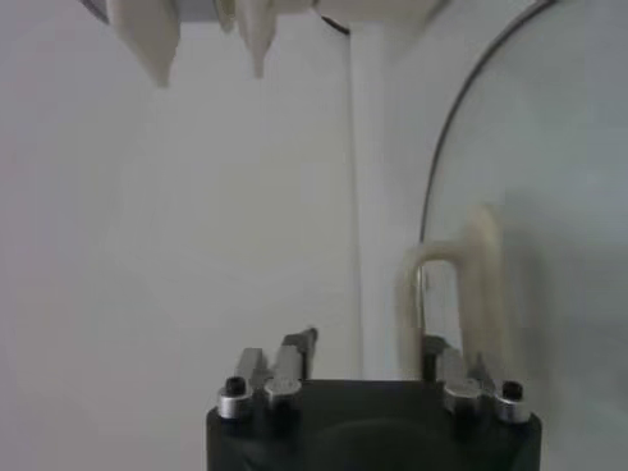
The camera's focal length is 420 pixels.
### the depth at the surface at (155,92)? Roughly is fine.
545 mm

### What's the depth to the surface at (94,328)? Roughly is fine.
550 mm

### is the surface at (614,374) nearer to camera compared to the surface at (470,156)
(Y/N)
Y

### Compared with the surface at (486,175), is the surface at (342,190) farther from the camera? (Y/N)
Y

### What is the Euclidean distance between the surface at (486,175) and the surface at (342,190)? Roughly is fine.
342 mm

### Tell me the distance between the surface at (155,92) and the surface at (470,156). Roughly is fine.
433 mm

### depth from camera for the surface at (527,309)
Roughly is fine.
208 mm

### Tell me the distance between the surface at (527,309) and the surface at (94,328). Roughly is fine.
522 mm

